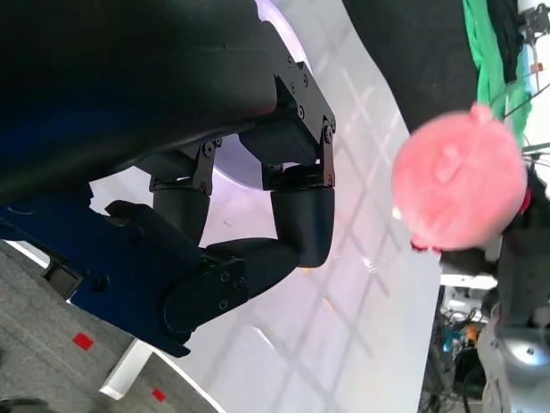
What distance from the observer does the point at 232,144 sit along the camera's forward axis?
312mm

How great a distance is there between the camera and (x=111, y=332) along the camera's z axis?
889mm

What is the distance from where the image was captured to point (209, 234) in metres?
0.304

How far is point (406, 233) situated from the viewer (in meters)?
0.624
